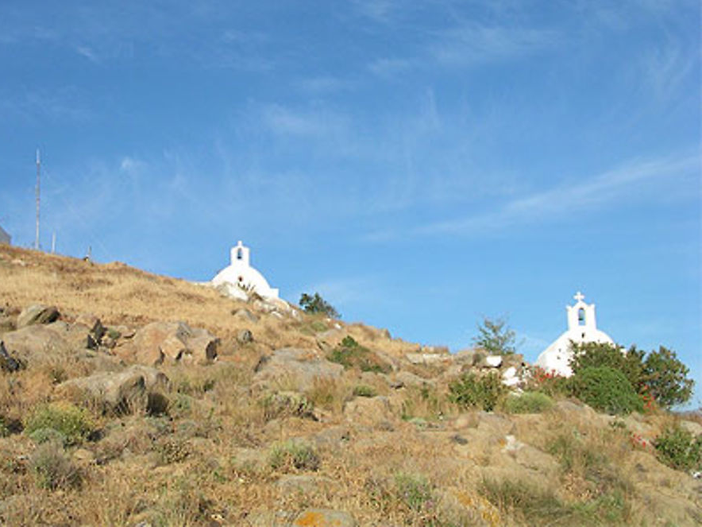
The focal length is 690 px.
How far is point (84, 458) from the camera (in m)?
8.234
